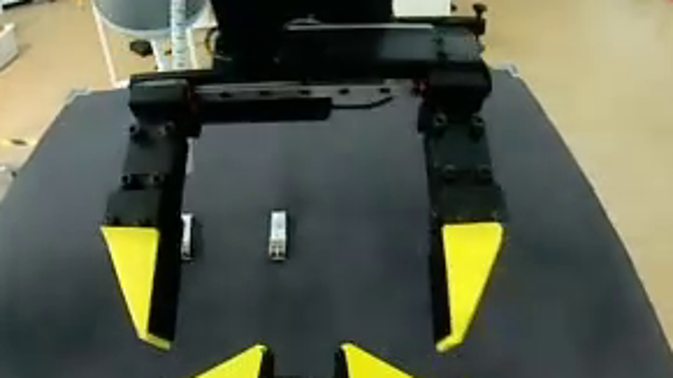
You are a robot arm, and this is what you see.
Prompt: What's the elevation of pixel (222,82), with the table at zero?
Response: About 23.9 cm

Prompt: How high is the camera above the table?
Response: About 32.2 cm

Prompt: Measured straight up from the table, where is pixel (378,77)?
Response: About 24.0 cm

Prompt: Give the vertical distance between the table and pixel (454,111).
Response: About 23.2 cm

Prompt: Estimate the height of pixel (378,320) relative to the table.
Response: About 0.0 cm

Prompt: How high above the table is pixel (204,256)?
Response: About 0.0 cm

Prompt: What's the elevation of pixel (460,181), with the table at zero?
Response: About 22.3 cm

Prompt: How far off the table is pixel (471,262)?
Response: About 21.4 cm

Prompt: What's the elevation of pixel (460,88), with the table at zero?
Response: About 24.0 cm

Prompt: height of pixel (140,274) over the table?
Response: About 21.4 cm

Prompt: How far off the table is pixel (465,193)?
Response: About 22.3 cm

